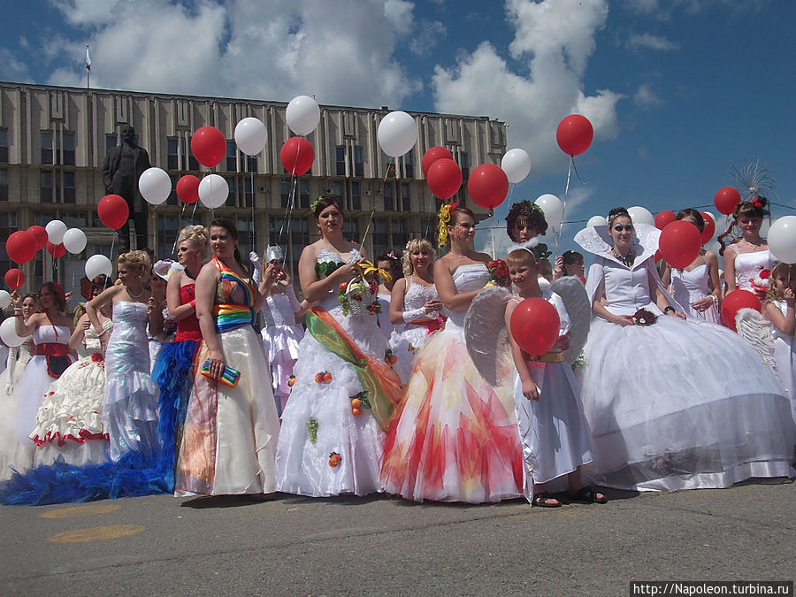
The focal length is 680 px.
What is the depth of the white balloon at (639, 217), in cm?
897.7
